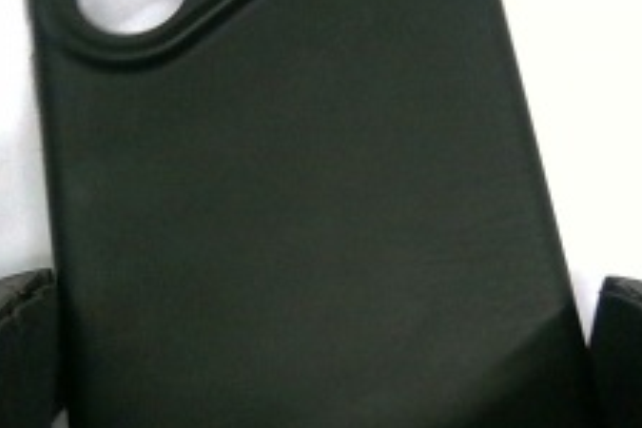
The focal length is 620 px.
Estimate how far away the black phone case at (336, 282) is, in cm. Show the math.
True size ≈ 7.2 cm
Edge pixels: (66, 308), (563, 262)
Size in the image = sqrt((563 - 66)^2 + (308 - 262)^2) = 499 px
Distance from the camera = focal length * true size / size in the image = 620 * 7.2 / 499 = 8.9 cm
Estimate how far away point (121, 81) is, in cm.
9.8
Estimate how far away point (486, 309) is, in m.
0.09
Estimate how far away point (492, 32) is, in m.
0.10
